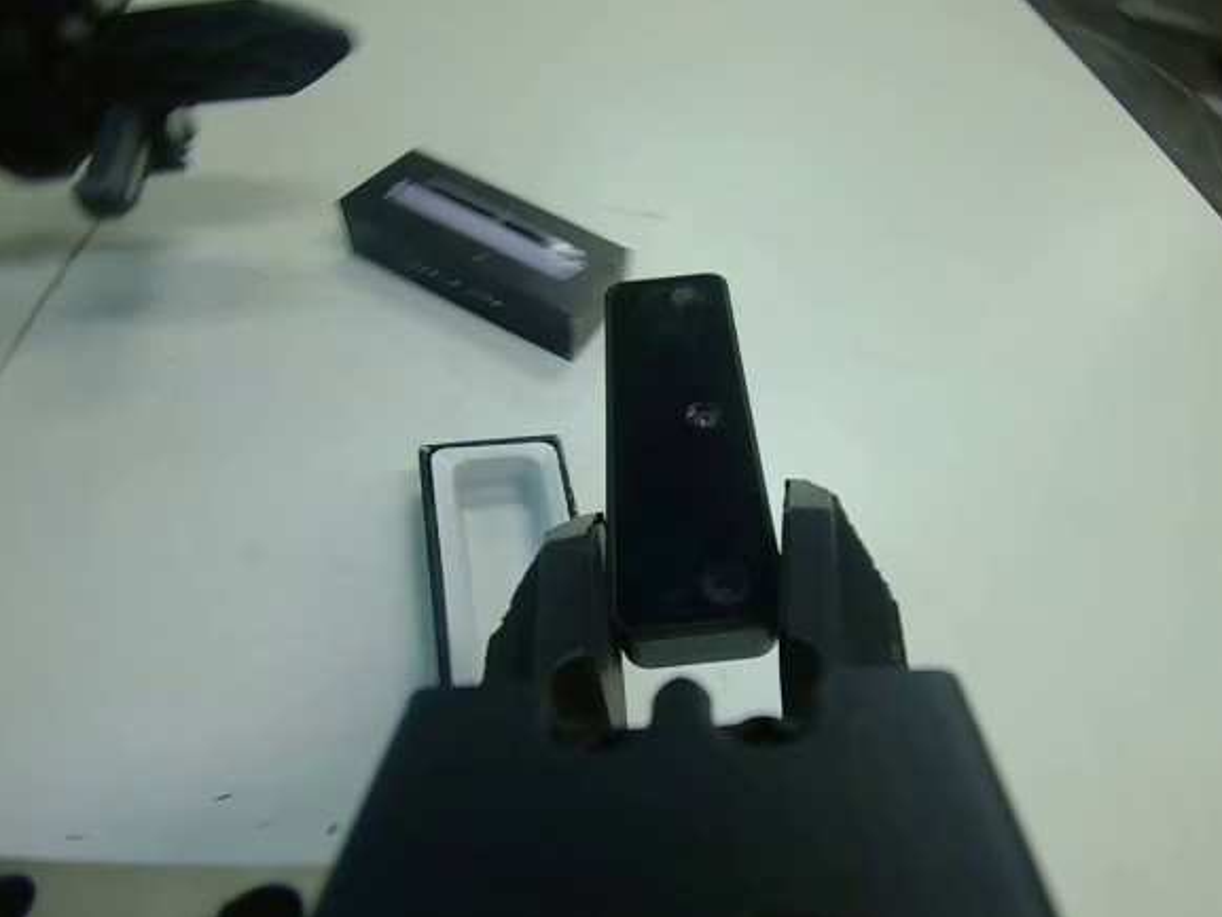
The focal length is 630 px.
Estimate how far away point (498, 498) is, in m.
0.226
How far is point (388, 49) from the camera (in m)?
0.351
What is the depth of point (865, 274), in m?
0.345
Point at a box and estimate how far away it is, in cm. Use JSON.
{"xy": [502, 259], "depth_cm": 25.7}
